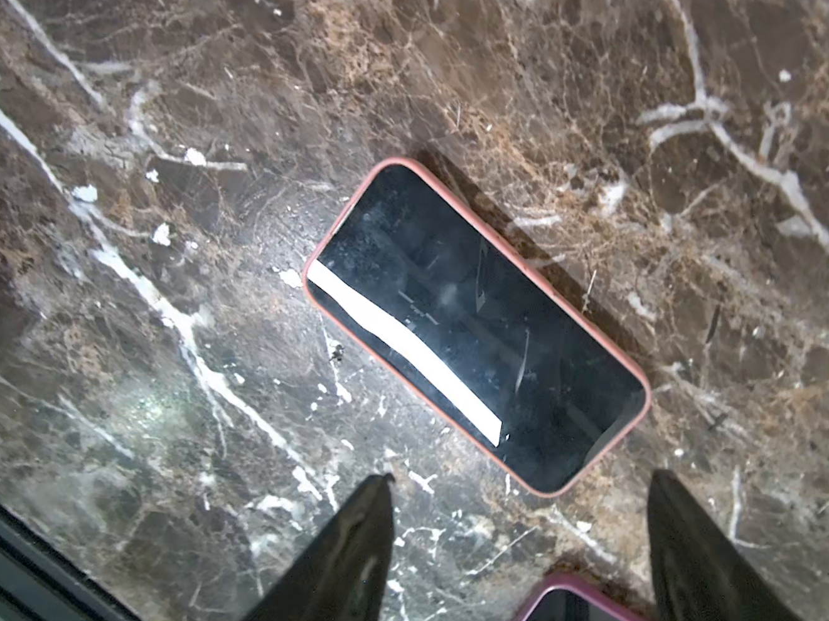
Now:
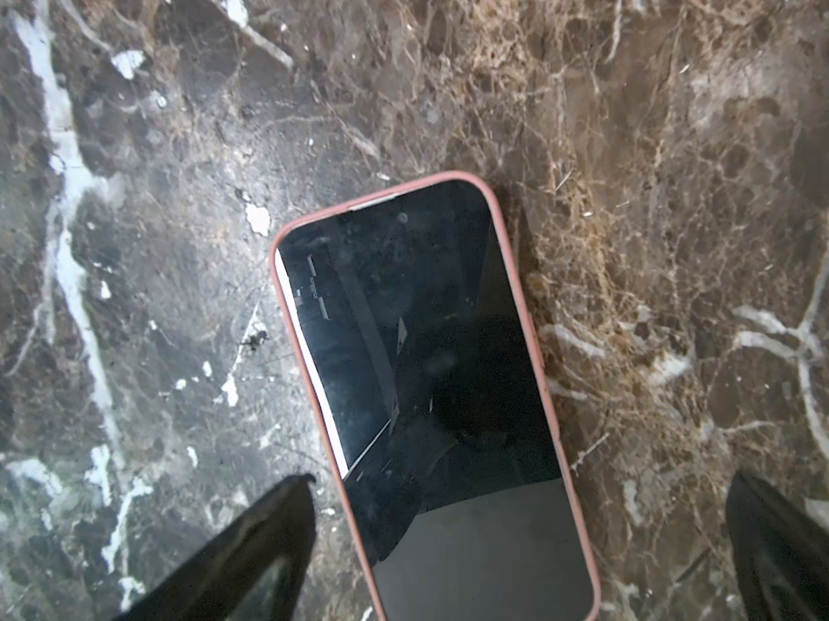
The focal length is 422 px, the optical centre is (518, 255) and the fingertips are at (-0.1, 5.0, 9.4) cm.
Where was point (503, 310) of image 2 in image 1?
[466, 234]
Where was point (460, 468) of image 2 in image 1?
[503, 353]
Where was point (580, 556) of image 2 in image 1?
[621, 366]
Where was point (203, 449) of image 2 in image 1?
[351, 436]
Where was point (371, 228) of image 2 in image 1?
[353, 237]
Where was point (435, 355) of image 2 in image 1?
[441, 291]
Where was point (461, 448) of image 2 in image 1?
[494, 339]
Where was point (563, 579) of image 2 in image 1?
[616, 386]
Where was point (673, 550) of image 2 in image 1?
[691, 322]
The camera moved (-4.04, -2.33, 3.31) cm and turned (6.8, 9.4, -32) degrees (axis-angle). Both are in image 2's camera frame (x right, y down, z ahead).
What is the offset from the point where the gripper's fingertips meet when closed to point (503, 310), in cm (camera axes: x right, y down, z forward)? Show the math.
Same point in image 1: (466, 234)
Lens distortion: small
Corrected for the turn = (466, 234) rotated by (-6.8, -9.4, 32) degrees = (403, 237)
Parallax in x = 403 − 503 = -100 px
Pixels from centre = 403 − 518 = -115 px
Depth = (focal length × move right − pixels from centre × move ahead) ÷ parallax = (422 × (-4.04) − (-115) × 3.31) ÷ (-100) = (-1704.88 − (-380.65)) ÷ (-100) = -1324.23 ÷ (-100) = 13.2 cm
Right of the camera = (x − centre x) × depth ÷ focal length = (503 − 518) × 13.2 ÷ 422 = -0.5 cm
Down from the camera = (y − centre y) × depth ÷ focal length = (310 − 255) × 13.2 ÷ 422 = 1.7 cm
From the fingertips = (right, down, depth) − fingertips = (-0.5, 1.7, 13.2) − (-0.1, 5.0, 9.4) = (-0.4, -3.3, 3.8) cm
If I closed now, would that point be between the fingertips? no
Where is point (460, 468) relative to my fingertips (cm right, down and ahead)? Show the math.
Same point in image 1: (503, 353)
Lens distortion: small
Corrected for the turn = (503, 353) rotated by (-6.8, -9.4, 32) degrees = (367, 365)
Parallax in y = 365 − 468 = -103 px
Pixels from centre = 365 − 255 = 110 px
Depth = (focal length × move down − pixels from centre × move ahead) ÷ parallax = (422 × (-2.33) − 110 × 3.31) ÷ (-103) = (-983.26 − 364.1) ÷ (-103) = -1347.36 ÷ (-103) = 13.1 cm
Right of the camera ≈ -1.8 cm
Down from the camera ≈ 6.2 cm
From the fingertips = (right, down, depth) − fingertips = (-1.8, 6.2, 13.1) − (-0.1, 5.0, 9.4) = (-1.7, 1.2, 3.7) cm
If I closed now, would that point be between the fingertips? no
